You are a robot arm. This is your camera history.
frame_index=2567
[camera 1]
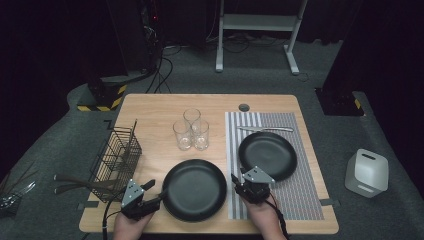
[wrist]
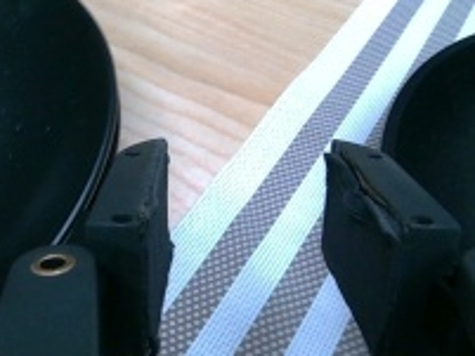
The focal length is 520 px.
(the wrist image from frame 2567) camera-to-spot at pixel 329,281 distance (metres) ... 0.16
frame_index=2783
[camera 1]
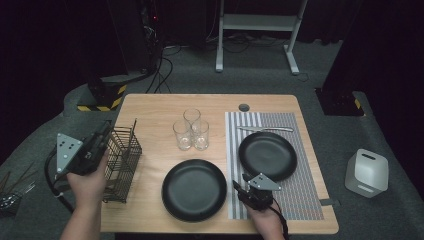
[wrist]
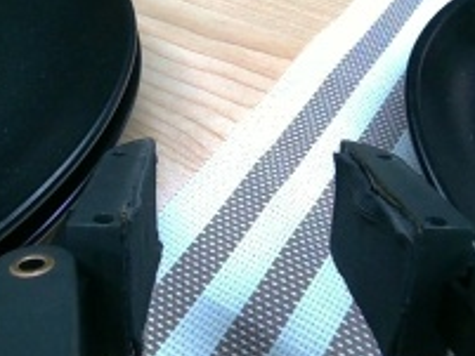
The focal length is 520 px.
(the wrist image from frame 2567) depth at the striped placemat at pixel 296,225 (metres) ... 0.17
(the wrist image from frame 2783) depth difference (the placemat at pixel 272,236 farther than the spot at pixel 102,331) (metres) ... 0.07
